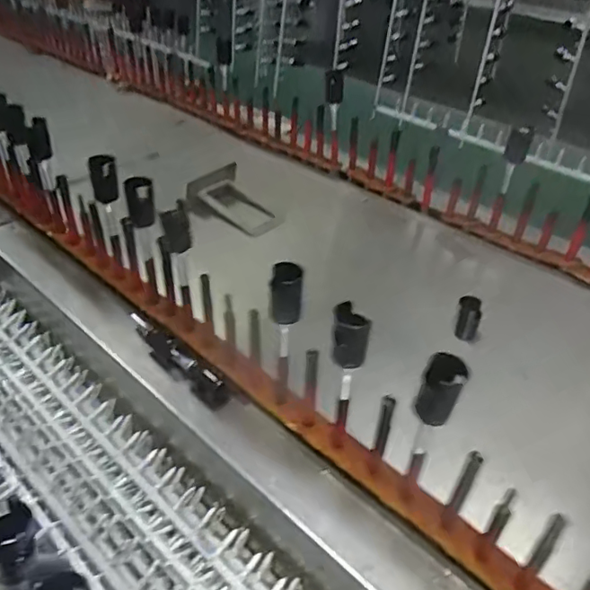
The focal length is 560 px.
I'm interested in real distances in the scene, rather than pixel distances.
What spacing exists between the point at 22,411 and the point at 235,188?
0.627m

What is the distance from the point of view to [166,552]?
29.54 inches

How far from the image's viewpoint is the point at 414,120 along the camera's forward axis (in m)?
1.543

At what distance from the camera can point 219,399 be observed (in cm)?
80.4

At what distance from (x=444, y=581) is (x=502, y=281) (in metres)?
0.647

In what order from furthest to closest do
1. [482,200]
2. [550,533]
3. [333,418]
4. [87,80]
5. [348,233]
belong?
[87,80], [348,233], [482,200], [333,418], [550,533]

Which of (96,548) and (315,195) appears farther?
(315,195)

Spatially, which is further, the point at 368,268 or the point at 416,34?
the point at 416,34

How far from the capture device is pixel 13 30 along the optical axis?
1819 millimetres

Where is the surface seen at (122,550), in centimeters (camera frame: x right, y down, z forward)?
(-23.4, 34.7, 75.3)

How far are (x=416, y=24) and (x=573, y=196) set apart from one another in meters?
1.709

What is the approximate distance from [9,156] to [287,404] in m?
0.756

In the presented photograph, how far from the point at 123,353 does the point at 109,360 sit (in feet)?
0.124

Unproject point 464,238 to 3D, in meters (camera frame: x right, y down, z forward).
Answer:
(0.365, -0.122, 1.204)

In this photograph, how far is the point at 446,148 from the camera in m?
1.557

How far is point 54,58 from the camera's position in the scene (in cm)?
178.0

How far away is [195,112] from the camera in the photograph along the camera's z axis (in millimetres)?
1577

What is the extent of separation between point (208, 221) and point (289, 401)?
54.8cm

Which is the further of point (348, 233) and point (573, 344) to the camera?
point (348, 233)

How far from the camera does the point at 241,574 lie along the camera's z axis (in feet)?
2.389

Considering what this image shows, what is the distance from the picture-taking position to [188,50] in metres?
1.985

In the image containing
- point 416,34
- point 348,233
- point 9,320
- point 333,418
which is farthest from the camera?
point 416,34

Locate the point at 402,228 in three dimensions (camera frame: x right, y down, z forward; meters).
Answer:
(0.242, -0.149, 1.255)
